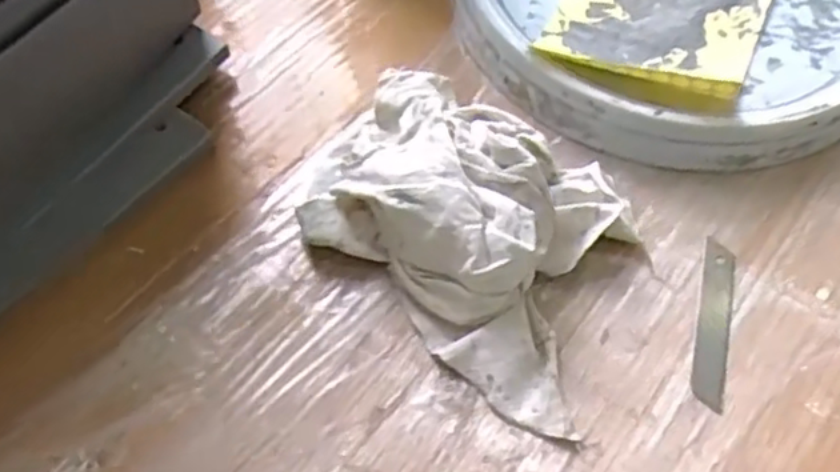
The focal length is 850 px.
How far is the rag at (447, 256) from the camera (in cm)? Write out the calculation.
Edges: (385, 72), (578, 440)
True size ≈ 22.1 cm
Apparent size = √((578 − 385)² + (440 − 72)²) = 416 px
Depth = focal length × true size / apparent size = 850 × 22.1 / 416 = 45.2 cm
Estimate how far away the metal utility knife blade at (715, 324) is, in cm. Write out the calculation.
Edges: (720, 244), (705, 404)
True size ≈ 8.6 cm
Apparent size = √((720 − 705)² + (404 − 244)²) = 161 px
Depth = focal length × true size / apparent size = 850 × 8.6 / 161 = 45.4 cm
